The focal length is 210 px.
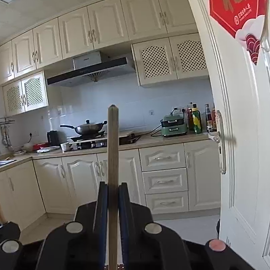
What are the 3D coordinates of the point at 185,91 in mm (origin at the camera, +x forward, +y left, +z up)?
(2143, -541, 460)

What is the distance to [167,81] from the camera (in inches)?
77.86

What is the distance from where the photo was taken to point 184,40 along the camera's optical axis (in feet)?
5.993

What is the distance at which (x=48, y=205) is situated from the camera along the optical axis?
82.73 inches

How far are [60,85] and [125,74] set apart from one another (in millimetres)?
751

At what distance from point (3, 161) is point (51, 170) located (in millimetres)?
566

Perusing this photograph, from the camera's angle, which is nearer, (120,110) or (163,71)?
(163,71)

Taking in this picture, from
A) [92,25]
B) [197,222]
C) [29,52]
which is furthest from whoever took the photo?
[29,52]

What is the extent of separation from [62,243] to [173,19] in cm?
204.4

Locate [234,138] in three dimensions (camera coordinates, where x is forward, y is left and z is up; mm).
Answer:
(654, -342, -14)

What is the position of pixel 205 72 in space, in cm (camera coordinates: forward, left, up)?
(183.7, -68.2, 59.2)

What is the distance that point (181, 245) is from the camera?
0.068 metres

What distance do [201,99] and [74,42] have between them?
1461mm

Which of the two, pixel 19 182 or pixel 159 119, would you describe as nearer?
pixel 19 182

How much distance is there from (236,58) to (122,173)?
4.984 feet

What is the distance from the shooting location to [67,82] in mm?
2120

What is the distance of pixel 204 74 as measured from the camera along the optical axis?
1842 millimetres

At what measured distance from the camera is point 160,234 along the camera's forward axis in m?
0.074

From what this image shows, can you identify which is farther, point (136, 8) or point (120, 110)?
point (120, 110)

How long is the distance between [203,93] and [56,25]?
69.69 inches

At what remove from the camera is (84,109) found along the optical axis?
2.404 meters

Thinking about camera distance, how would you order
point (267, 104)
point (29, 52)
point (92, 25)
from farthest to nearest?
point (29, 52) > point (92, 25) > point (267, 104)

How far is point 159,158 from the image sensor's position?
5.831 ft
